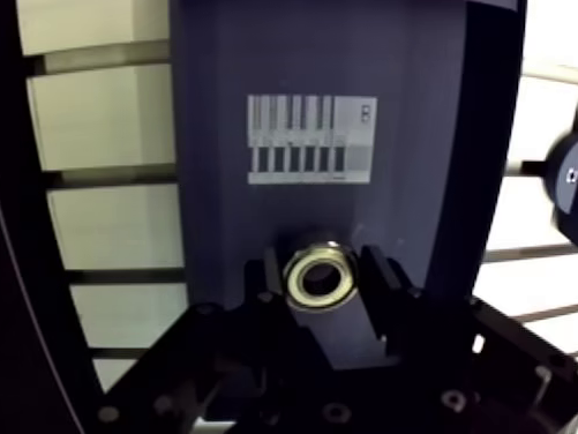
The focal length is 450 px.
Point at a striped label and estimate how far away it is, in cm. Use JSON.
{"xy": [312, 129], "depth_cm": 16.6}
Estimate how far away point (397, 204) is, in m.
0.18
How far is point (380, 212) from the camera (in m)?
0.18
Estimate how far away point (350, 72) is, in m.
0.15
